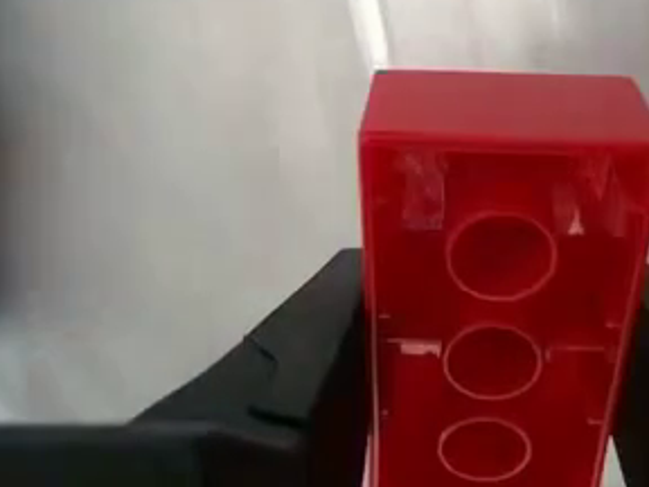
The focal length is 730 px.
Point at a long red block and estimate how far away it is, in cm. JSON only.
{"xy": [510, 158], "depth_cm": 7.4}
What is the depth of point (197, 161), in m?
0.180
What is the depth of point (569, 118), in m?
0.076
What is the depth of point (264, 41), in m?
0.166
